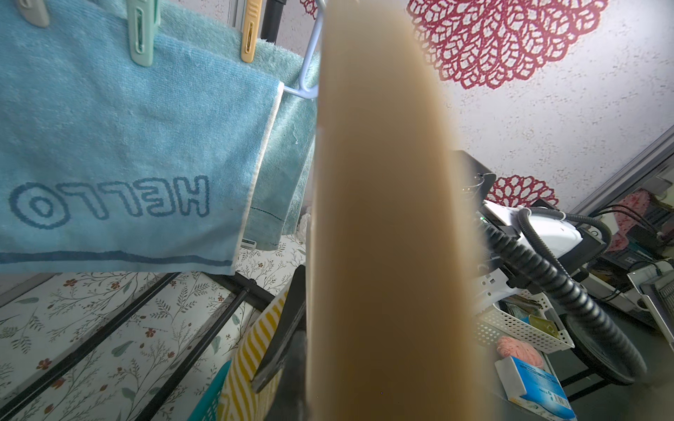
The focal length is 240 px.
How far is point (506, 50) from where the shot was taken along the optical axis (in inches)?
20.60

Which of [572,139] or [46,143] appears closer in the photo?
[46,143]

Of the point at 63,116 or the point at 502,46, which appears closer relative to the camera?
the point at 63,116

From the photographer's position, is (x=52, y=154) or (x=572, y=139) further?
(x=572, y=139)

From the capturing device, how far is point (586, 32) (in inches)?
18.58

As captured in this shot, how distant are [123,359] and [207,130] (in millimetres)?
441

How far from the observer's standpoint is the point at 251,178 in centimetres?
26.3

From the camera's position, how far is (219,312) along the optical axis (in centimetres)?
52.9

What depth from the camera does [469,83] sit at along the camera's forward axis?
570 millimetres

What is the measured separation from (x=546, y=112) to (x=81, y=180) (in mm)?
837

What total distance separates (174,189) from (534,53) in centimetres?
73.5

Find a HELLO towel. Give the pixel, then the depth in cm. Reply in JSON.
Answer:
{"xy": [127, 146], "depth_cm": 21.3}

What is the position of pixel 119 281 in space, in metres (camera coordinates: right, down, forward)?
(-0.430, 0.146, 0.503)

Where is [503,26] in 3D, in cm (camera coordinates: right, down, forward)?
(39.7, -36.9, 50.9)

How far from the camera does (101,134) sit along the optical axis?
0.661 feet

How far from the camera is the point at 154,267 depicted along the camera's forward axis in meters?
0.29

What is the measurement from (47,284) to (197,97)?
53.8 centimetres

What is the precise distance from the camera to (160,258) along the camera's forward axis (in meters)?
0.29
